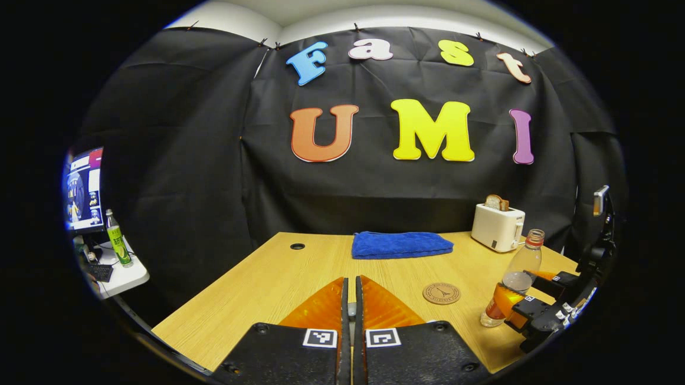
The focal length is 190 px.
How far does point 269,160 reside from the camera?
2.549 ft

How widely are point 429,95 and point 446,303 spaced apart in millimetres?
809

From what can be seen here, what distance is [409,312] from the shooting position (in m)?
0.08

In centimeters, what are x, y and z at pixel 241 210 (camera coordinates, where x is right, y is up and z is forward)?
(-47.9, -9.2, 79.9)

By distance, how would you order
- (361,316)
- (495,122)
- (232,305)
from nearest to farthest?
(361,316)
(232,305)
(495,122)

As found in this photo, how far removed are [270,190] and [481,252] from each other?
2.889 feet

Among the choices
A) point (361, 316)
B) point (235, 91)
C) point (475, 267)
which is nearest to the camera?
point (361, 316)

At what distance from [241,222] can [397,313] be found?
0.88m

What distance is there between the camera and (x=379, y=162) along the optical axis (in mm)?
697

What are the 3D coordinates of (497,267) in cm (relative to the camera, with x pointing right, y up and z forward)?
(43.2, -23.5, 35.2)

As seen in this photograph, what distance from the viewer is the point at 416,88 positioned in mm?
634

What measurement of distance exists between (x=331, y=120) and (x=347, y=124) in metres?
0.08

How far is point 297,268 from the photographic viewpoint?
0.47 meters

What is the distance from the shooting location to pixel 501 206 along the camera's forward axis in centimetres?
47.4

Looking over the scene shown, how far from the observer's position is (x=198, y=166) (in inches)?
24.32

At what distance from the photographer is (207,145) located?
645 millimetres

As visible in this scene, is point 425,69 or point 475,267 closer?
point 475,267

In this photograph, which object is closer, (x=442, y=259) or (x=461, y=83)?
(x=442, y=259)

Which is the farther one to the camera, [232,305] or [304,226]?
[304,226]

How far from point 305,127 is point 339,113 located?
161mm

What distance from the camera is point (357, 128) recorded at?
71.7 centimetres

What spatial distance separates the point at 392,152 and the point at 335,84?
46.1cm

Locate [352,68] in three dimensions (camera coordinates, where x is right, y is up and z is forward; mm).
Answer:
(36, 670, 714)
